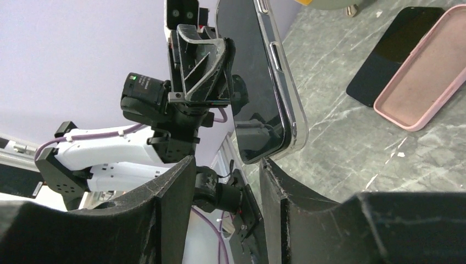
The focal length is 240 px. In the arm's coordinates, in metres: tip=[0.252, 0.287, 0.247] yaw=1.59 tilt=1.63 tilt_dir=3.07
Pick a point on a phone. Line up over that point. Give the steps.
Phone: pixel (415, 20)
Spot straight below the gripper: (436, 238)
Gap right in the picture ≈ 0.130 m, ignoring height (the point only appears left of the landing spot because of the viewpoint)
Gap up in the picture ≈ 0.250 m
Picture right, in the arm's axes = (cos(yaw), sin(yaw)) = (cos(1.59), sin(1.59)) = (-0.019, 1.000)
Picture up, in the arm's axes = (-sin(yaw), cos(yaw)) = (-1.000, -0.019)
Move = gap right × picture right + gap up × picture up = 0.130 × (-0.019, 1.000) + 0.250 × (-1.000, -0.019) = (-0.252, 0.125) m
Target = tip + move = (0.252, 0.287) + (-0.252, 0.125) = (0.000, 0.412) m
Distance to move = √((-0.252)² + 0.125²) = 0.281 m
Lined up already (within 0.02 m)? 0.281 ≥ 0.02, so no
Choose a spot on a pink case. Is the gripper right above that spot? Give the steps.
Pink case: pixel (429, 77)
Spot straight below the gripper: (436, 238)
Gap right in the picture ≈ 0.092 m, ignoring height (the point only appears left of the landing spot because of the viewpoint)
Gap up in the picture ≈ 0.159 m
Picture right, in the arm's axes = (cos(yaw), sin(yaw)) = (cos(1.59), sin(1.59)) = (-0.019, 1.000)
Picture up, in the arm's axes = (-sin(yaw), cos(yaw)) = (-1.000, -0.019)
Move = gap right × picture right + gap up × picture up = 0.092 × (-0.019, 1.000) + 0.159 × (-1.000, -0.019) = (-0.161, 0.089) m
Target = tip + move = (0.252, 0.287) + (-0.161, 0.089) = (0.091, 0.376) m
Distance to move = √((-0.161)² + 0.089²) = 0.184 m
Lined up (within 0.02 m)? 0.184 ≥ 0.02, so no
